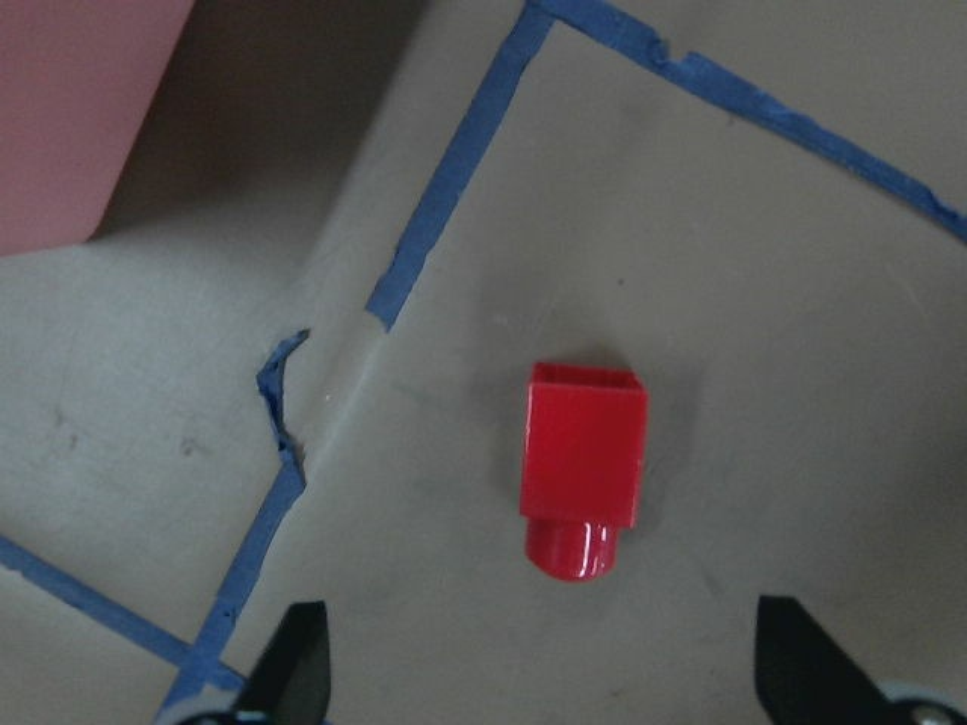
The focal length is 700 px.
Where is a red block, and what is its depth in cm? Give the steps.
Pixel: (585, 411)
Edges: (573, 581), (590, 367)
Apparent size = √((590 − 573)² + (581 − 367)²) = 215 px
Physical size ≈ 6.0 cm
Distance = focal length × physical size ÷ apparent size = 700 × 6.0 ÷ 215 = 19.5 cm
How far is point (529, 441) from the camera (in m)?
0.184
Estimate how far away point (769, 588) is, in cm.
21.7
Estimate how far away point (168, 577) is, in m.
0.235
